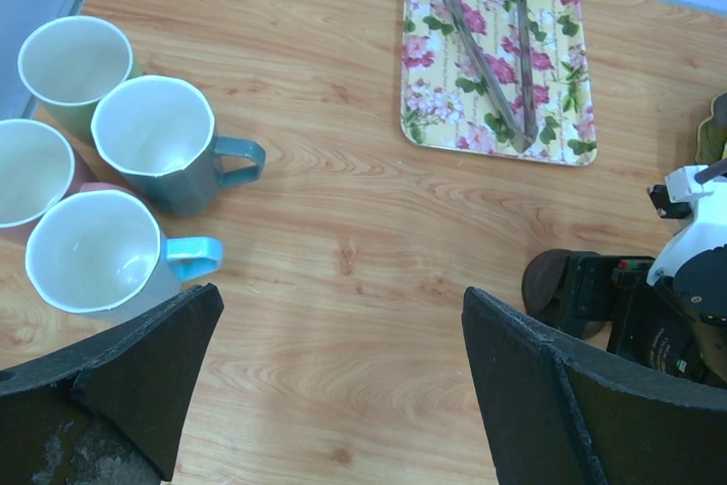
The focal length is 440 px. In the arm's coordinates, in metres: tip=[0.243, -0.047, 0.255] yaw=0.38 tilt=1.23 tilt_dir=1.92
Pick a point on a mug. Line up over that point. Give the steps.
Mug: pixel (161, 145)
Where the gripper would land: (307, 358)
Gap right in the picture ≈ -0.130 m
Gap up in the picture ≈ 0.165 m
Picture right, in the arm's axes = (cos(yaw), sin(yaw)) = (cos(0.38), sin(0.38)) = (0.929, 0.371)
Picture up, in the arm's axes = (-sin(yaw), cos(yaw)) = (-0.371, 0.929)
Move = gap right × picture right + gap up × picture up = -0.130 × (0.929, 0.371) + 0.165 × (-0.371, 0.929) = (-0.182, 0.105) m
Target = tip + move = (0.243, -0.047) + (-0.182, 0.105) = (0.061, 0.058) m
Distance to move = √((-0.182)² + 0.105²) = 0.210 m
Lined up to begin with (within 0.02 m)? 0.210 ≥ 0.02, so no
